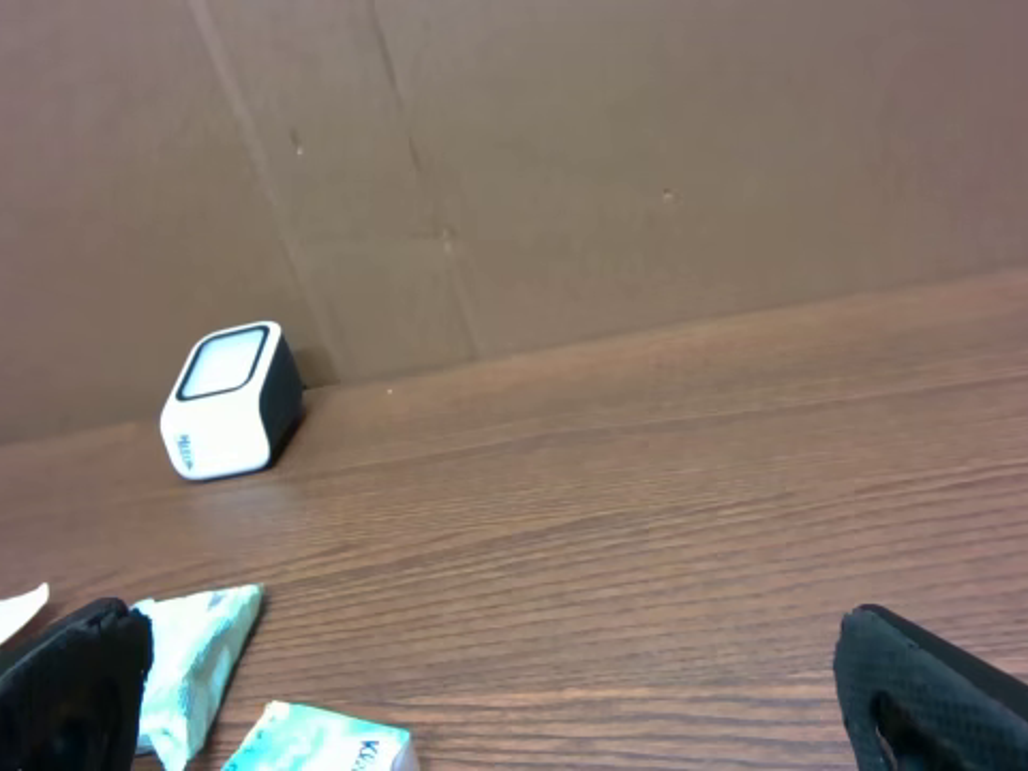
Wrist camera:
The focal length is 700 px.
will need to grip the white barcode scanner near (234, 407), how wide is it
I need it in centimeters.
12.0 centimeters wide.
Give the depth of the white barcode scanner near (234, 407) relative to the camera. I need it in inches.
Around 21.6 inches.
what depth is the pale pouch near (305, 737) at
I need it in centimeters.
Around 28.0 centimeters.
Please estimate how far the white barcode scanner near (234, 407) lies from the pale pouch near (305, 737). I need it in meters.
Close to 0.325 meters.
